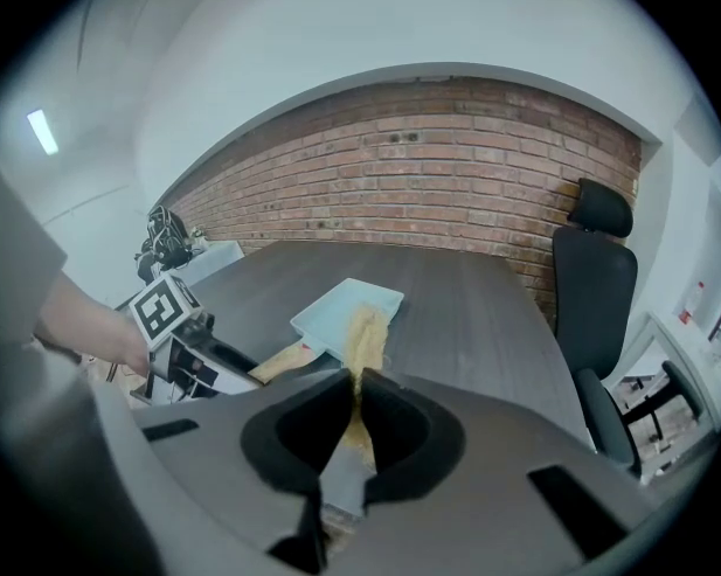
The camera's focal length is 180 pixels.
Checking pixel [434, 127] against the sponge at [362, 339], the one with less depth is the sponge at [362, 339].
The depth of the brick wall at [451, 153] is 0.502m.
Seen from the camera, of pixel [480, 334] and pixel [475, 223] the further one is pixel [475, 223].
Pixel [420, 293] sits 0.448m from the camera.
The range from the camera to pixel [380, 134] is 0.550m.
